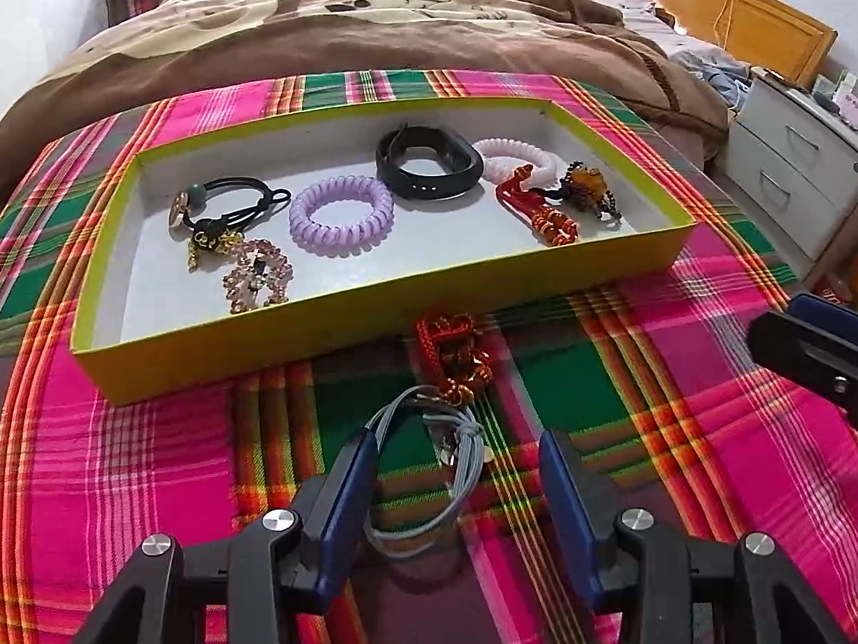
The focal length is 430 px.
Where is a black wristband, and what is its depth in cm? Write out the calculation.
Location: (464, 164)
Edges: (376, 162), (483, 162)
Size in pixels = 483 - 376 = 107 px
Real size: about 5.7 cm
Distance = focal length * real size / size in pixels = 430 * 5.7 / 107 = 22.9 cm
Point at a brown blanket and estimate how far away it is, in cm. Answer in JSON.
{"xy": [216, 38], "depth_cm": 57.5}
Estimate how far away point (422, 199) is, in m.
0.22
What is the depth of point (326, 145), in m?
0.23
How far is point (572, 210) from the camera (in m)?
0.23
